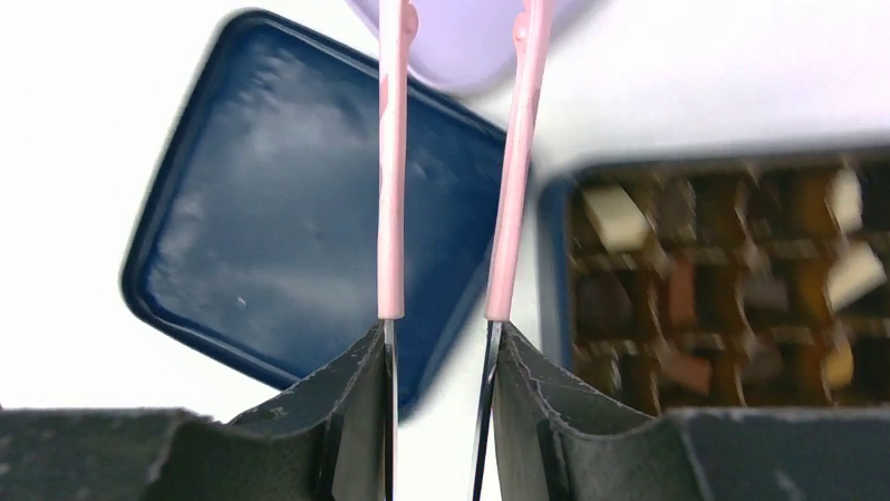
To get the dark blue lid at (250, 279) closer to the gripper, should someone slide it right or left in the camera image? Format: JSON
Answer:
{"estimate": "right"}
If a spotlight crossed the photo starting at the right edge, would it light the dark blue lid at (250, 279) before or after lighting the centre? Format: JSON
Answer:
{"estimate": "after"}
